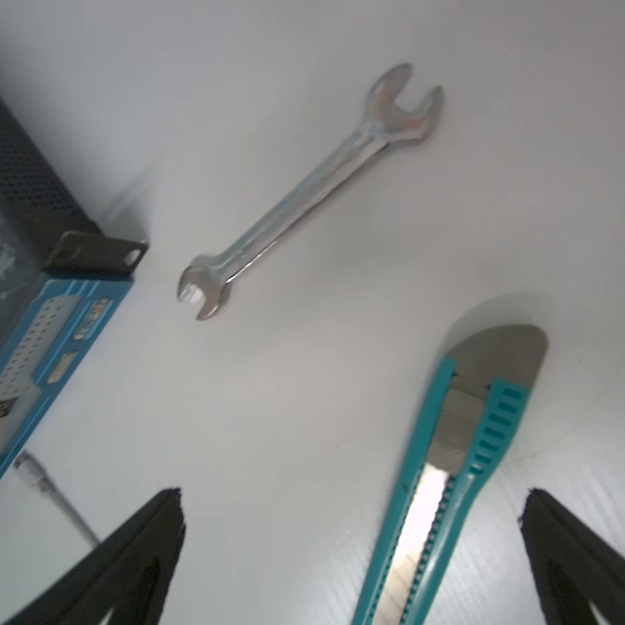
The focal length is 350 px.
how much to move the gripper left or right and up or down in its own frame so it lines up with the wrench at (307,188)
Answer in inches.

left 0.9, up 2.4

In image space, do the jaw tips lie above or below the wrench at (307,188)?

below

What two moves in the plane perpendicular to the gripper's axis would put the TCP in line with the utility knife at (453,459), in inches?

right 1.5, down 0.8

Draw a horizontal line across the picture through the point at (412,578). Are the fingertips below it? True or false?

false

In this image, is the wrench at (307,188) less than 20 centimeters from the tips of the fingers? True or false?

true

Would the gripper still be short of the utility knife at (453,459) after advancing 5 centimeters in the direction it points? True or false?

false

